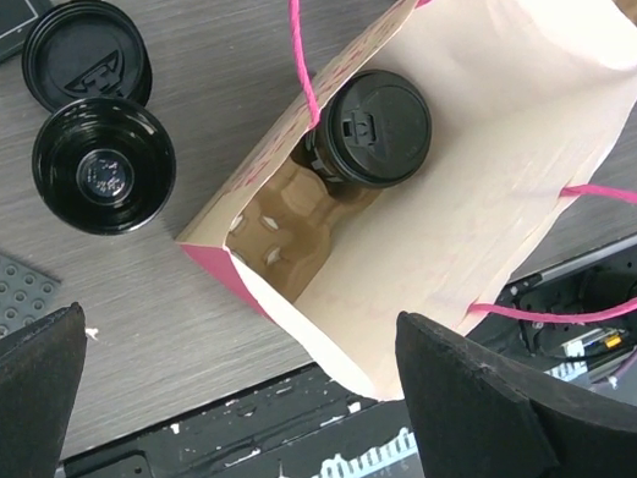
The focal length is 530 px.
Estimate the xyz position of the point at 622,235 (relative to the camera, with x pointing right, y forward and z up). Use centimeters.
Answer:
(34.4, 65.3, 0.3)

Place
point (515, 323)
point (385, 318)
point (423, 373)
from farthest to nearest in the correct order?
1. point (515, 323)
2. point (385, 318)
3. point (423, 373)

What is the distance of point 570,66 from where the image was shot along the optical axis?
308mm

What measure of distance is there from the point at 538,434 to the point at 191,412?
44.4cm

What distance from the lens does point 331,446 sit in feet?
1.716

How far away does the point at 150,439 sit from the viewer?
0.460m

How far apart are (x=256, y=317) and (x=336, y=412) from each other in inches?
5.08

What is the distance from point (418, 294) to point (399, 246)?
0.252 ft

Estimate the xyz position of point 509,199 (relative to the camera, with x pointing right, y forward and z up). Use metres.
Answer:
(0.103, 0.306, 0.021)

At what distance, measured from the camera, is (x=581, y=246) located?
2.071 feet

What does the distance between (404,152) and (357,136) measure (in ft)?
0.131

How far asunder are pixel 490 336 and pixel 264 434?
0.263 m

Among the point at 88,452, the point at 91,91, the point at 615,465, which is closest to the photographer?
the point at 615,465

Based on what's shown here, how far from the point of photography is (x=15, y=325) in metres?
0.409

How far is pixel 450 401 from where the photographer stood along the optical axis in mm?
114

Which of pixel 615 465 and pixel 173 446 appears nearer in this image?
pixel 615 465

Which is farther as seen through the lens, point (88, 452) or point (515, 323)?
point (515, 323)

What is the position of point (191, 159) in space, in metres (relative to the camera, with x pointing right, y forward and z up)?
(-0.115, 0.468, 0.071)

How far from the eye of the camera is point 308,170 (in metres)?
0.482

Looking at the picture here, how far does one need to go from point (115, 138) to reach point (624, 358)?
611mm

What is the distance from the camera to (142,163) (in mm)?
392

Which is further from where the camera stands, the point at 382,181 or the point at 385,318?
the point at 382,181

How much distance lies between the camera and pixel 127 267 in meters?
0.449
